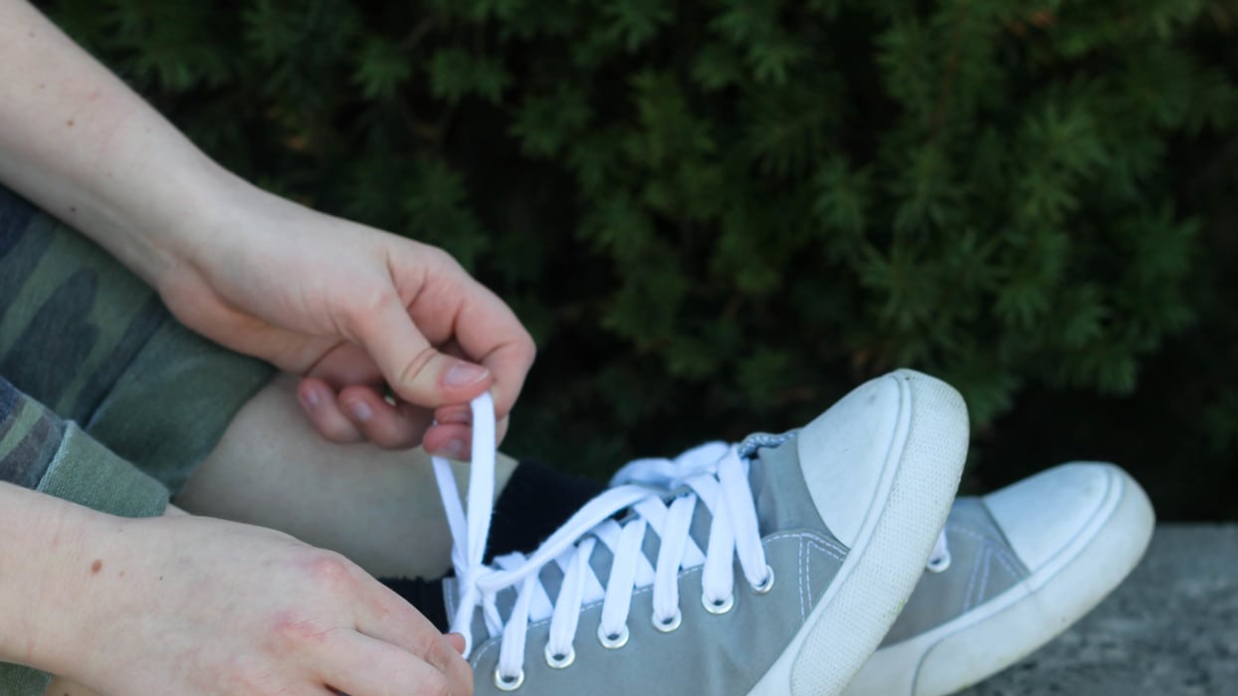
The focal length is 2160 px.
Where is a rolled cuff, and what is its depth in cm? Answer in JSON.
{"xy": [7, 685], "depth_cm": 65.5}
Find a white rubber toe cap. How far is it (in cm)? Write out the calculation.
Location: (1054, 508)
Edge pixels: (1004, 534), (1125, 473)
Size in pixels = sqrt((1125 - 1004)^2 + (534 - 473)^2) = 136 px
Real size: about 5.0 cm
Distance = focal length * real size / size in pixels = 2160 * 5.0 / 136 = 79.4 cm
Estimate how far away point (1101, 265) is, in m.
1.009
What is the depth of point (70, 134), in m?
0.741
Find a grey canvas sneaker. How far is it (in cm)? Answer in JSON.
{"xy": [660, 656], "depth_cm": 72.3}
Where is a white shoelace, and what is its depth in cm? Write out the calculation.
Location: (625, 545)
Edge pixels: (455, 568), (941, 531)
Size in pixels = sqrt((941 - 455)^2 + (568 - 531)^2) = 487 px
Real size: about 16.7 cm
Distance = focal length * real size / size in pixels = 2160 * 16.7 / 487 = 74.1 cm
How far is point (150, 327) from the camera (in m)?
0.765
